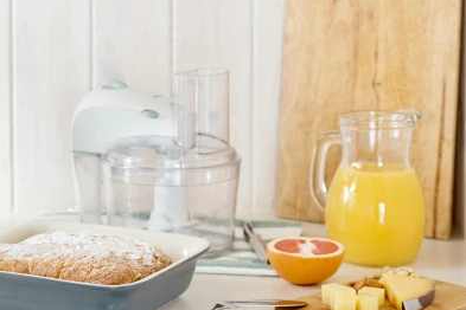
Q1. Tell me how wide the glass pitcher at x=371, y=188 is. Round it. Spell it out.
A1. Fourteen centimetres

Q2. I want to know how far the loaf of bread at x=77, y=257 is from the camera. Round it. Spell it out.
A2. One hundred eighty-two centimetres

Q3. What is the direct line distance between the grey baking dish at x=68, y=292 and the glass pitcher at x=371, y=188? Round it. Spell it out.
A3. Forty-five centimetres

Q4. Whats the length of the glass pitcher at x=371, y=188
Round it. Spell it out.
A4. Twenty centimetres

